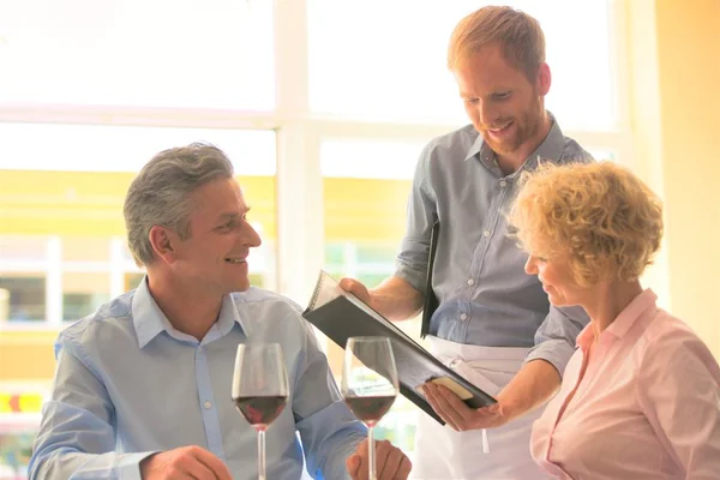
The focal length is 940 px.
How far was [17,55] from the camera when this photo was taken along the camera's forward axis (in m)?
3.79

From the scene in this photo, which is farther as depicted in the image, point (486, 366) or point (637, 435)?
point (486, 366)

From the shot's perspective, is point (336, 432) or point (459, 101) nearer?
point (336, 432)

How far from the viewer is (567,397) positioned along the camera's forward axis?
6.27 feet

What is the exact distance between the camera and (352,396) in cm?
153

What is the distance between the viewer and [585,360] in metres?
1.97

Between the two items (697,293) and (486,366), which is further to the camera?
(697,293)

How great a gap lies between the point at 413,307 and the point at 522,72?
2.44ft

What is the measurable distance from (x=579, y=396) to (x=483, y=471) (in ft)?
2.12

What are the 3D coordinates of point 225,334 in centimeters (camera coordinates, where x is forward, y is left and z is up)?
(220, 32, -22)

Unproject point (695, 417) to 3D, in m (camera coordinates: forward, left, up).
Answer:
(1.61, -0.58, -0.30)

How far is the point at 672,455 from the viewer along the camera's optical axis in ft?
5.46

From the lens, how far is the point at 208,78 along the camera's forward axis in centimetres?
399

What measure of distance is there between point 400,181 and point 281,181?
562mm

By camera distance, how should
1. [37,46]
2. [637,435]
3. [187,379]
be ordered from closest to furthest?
[637,435]
[187,379]
[37,46]

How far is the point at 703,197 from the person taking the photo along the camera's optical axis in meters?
4.25

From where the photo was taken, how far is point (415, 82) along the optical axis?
4.25m

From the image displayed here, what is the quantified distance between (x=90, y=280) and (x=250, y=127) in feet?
3.00

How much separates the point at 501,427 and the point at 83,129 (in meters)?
2.28

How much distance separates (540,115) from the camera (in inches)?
96.5

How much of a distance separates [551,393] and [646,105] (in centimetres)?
257

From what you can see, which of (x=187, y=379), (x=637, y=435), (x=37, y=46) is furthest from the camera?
(x=37, y=46)

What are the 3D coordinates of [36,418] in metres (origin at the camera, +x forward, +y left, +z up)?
(3.80, 1.31, -0.72)
